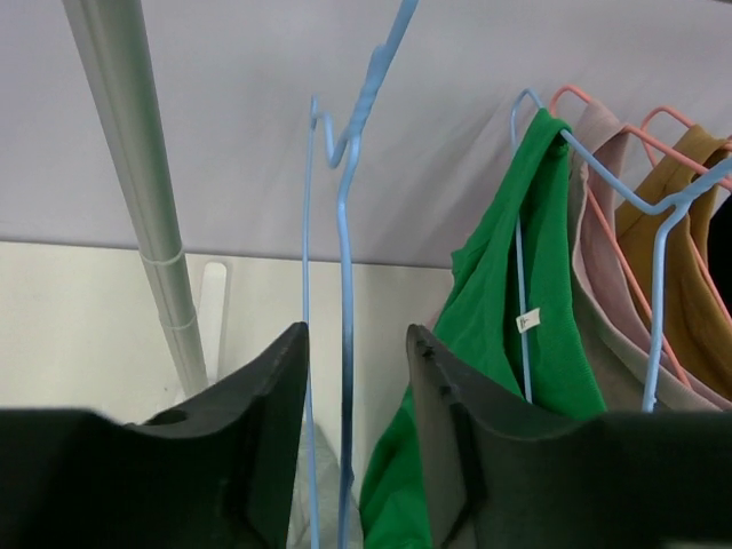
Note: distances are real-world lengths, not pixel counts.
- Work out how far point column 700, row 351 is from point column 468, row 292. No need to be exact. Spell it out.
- one hundred eighty-one millimetres
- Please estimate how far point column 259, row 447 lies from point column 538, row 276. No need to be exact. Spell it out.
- two hundred sixty-two millimetres
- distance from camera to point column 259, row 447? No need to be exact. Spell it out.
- eighty millimetres
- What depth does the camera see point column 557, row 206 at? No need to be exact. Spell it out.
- three hundred two millimetres
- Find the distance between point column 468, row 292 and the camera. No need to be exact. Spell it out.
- three hundred ninety-one millimetres
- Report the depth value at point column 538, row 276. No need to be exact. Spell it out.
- three hundred two millimetres
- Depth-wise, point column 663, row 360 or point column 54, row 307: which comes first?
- point column 663, row 360
